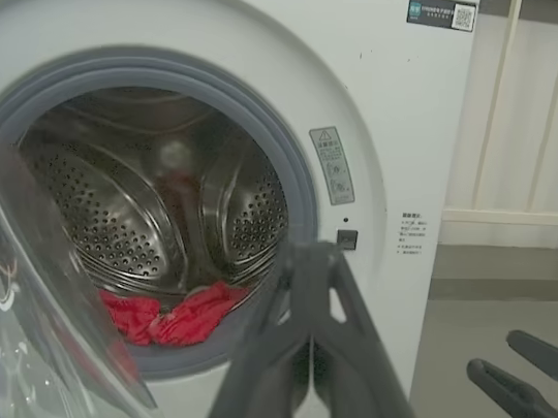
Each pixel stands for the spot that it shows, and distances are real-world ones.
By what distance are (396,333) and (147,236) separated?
1.610 ft

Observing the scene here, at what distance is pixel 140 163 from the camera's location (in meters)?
0.839

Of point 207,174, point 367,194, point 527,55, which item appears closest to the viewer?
point 367,194

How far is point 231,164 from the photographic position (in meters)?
0.842

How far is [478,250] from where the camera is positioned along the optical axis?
168.2 cm

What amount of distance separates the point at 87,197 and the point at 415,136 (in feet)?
1.905

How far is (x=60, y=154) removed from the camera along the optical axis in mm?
826

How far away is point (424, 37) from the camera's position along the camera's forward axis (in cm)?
45.6

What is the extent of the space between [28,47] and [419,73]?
0.343m

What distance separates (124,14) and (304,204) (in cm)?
23.5

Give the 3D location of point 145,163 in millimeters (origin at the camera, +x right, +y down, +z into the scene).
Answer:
(-217, -73, 840)

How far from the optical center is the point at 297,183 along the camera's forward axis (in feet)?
1.636

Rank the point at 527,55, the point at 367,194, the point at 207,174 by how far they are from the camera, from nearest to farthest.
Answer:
the point at 367,194, the point at 207,174, the point at 527,55

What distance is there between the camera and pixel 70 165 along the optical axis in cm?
83.2

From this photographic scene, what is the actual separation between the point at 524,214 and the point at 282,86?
136.8cm

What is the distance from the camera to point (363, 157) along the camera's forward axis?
497 mm

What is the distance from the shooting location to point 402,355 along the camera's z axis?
552 mm

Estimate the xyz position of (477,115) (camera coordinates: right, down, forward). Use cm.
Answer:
(62.9, -29.6, 156.5)

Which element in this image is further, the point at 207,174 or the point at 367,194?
the point at 207,174

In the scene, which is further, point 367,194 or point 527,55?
point 527,55

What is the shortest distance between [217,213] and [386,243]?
16.48 inches

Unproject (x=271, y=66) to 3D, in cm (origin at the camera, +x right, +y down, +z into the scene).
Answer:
(-0.7, -12.9, 46.2)
